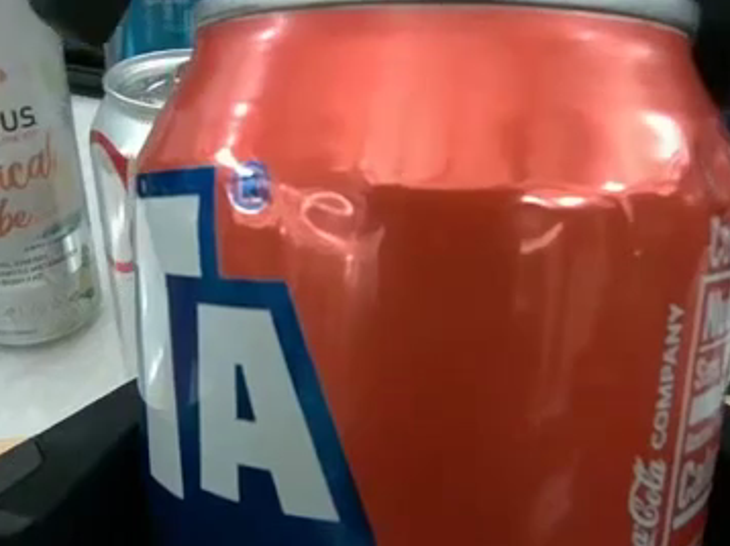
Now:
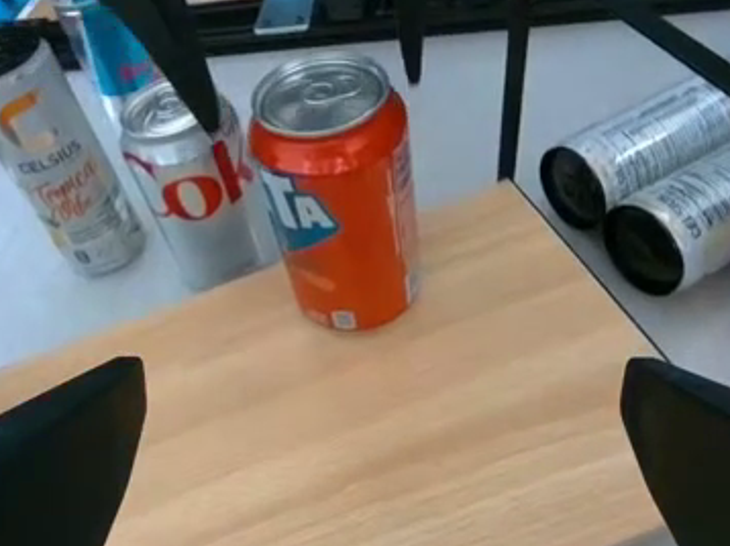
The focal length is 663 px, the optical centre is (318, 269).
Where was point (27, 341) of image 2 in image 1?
out of view
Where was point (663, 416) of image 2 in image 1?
on the gripper
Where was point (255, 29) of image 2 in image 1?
hidden
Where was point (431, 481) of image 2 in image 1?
out of view
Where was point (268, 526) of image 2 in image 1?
out of view
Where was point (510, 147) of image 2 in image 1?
out of view
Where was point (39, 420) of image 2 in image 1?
on the gripper
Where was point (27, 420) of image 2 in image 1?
on the gripper
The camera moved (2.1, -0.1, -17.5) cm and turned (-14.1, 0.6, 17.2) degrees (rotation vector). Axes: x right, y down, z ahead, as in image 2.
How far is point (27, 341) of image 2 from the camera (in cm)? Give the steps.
In image 1: out of view, so can't triangulate
Depth by eye ≈ 42.3 cm
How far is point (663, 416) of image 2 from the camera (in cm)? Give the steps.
In image 1: it moves with the camera, so can't triangulate
Depth by eye ≈ 9.5 cm
